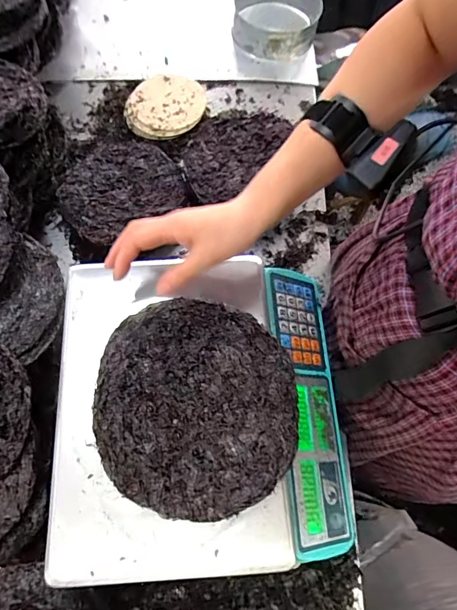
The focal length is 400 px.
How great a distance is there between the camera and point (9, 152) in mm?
615

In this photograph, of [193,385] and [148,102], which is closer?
[193,385]

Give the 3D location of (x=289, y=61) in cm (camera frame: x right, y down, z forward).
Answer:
(12.8, -51.2, 84.7)

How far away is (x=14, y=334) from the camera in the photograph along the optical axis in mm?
518

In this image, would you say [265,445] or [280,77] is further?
[280,77]

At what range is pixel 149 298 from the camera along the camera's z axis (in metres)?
0.503

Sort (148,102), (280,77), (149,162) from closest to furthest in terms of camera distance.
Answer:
(149,162)
(148,102)
(280,77)

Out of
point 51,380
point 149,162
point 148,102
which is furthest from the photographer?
point 148,102

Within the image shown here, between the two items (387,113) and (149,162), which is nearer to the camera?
(387,113)

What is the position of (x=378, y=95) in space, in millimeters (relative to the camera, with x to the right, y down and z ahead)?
(131, -184, 357)

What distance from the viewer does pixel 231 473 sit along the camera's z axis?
37.4 centimetres

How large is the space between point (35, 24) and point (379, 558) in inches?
47.67

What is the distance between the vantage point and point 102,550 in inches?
14.38

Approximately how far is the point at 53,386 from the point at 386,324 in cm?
47.2

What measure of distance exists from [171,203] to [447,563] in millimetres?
882

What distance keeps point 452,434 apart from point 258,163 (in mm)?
479

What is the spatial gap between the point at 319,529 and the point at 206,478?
148 millimetres

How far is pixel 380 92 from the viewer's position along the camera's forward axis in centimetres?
35.5

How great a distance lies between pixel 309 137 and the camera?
362mm

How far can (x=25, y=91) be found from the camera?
60.3cm

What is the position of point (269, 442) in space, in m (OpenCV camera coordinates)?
(0.039, 0.132, 0.382)

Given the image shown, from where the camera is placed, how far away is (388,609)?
68.1 centimetres

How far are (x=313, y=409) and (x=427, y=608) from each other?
18.07 inches
